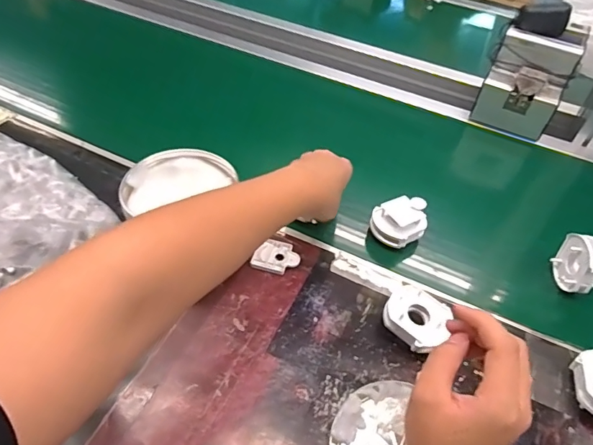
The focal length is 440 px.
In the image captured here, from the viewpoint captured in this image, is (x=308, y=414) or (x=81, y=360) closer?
(x=81, y=360)

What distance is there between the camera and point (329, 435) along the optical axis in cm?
41.5

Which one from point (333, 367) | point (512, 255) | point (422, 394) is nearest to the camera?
point (422, 394)

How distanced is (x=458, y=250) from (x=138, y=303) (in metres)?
0.937

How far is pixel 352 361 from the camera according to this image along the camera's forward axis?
0.469 m

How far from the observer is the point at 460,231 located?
1032mm

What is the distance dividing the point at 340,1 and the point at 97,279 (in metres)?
1.591

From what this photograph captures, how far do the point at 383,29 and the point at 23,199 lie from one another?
4.537 feet

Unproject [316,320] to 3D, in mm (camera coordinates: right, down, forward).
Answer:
(22, 111, 498)

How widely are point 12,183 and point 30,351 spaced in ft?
1.434

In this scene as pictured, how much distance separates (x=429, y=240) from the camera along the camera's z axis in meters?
1.098

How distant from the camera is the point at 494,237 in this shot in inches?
39.46

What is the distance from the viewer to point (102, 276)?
255 millimetres

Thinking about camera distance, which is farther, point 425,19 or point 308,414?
point 425,19

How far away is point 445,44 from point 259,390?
1.450m

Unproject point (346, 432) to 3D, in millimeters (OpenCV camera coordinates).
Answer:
(47, 196, 414)

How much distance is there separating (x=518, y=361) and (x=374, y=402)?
0.578ft

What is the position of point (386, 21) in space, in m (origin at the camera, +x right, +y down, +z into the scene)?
(0.316, -0.706, 1.558)

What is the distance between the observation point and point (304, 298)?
0.517 meters

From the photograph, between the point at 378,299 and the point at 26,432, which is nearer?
the point at 26,432

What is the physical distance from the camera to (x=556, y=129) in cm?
77.7

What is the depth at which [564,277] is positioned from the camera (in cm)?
54.8

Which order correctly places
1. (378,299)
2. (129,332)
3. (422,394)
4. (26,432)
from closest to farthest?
(26,432) → (129,332) → (422,394) → (378,299)
